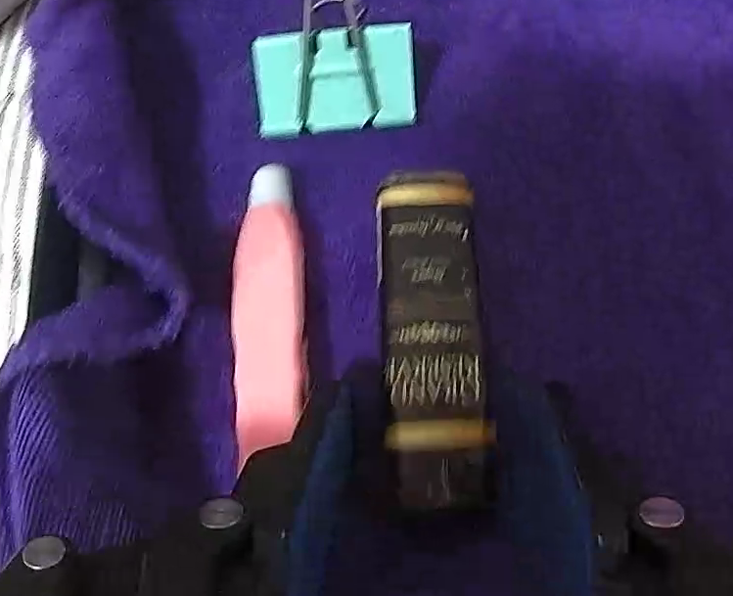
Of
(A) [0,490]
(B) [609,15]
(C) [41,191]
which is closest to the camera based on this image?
(A) [0,490]

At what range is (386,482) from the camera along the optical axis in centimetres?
12.4

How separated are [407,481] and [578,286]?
2.45 inches

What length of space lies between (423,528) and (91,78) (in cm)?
13.2

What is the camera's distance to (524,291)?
13.9 cm

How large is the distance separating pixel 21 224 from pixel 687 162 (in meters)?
0.20

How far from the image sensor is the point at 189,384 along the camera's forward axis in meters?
0.14

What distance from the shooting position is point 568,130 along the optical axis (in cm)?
15.3

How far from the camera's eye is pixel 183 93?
0.16 metres

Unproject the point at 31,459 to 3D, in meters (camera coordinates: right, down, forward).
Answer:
(-0.064, 0.032, 0.099)

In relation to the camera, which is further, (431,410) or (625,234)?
(625,234)

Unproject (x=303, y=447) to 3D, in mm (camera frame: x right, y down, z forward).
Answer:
(-11, 25, 100)

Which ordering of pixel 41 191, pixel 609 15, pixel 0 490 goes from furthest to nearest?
pixel 609 15
pixel 41 191
pixel 0 490

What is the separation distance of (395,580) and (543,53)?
5.85 inches

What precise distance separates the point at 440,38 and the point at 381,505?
131 mm

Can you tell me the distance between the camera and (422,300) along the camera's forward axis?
0.426 feet

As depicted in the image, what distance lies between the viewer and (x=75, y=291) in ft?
0.38

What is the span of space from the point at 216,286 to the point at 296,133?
4.7 centimetres

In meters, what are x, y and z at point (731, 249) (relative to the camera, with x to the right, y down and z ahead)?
(0.097, -0.012, 0.139)

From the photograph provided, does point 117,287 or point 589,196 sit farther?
point 589,196

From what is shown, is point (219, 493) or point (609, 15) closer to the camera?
point (219, 493)

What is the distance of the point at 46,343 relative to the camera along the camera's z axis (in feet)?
0.35

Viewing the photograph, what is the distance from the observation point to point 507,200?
0.15 m
